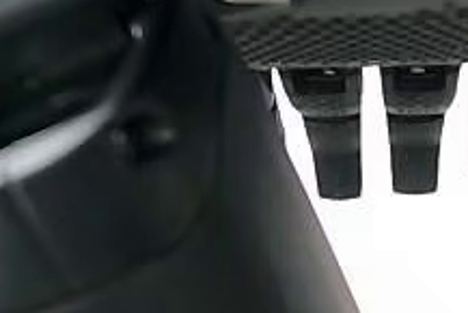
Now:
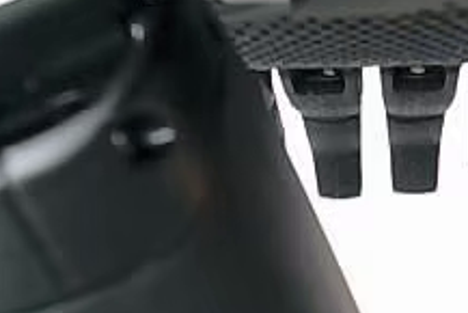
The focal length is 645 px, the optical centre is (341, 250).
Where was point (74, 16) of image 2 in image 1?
on the gripper
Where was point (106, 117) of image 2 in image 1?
on the gripper
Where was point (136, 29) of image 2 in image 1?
on the gripper
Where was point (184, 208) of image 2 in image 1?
on the gripper
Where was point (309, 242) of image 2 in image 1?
on the gripper
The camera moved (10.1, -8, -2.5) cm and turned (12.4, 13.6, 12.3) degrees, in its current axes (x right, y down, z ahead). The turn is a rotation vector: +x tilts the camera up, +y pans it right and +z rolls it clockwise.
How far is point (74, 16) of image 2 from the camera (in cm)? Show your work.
Same point in image 1: it moves with the camera, so can't triangulate
Estimated depth ≈ 5.3 cm
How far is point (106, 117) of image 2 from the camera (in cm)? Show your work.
Same point in image 1: it moves with the camera, so can't triangulate
Estimated depth ≈ 5.3 cm
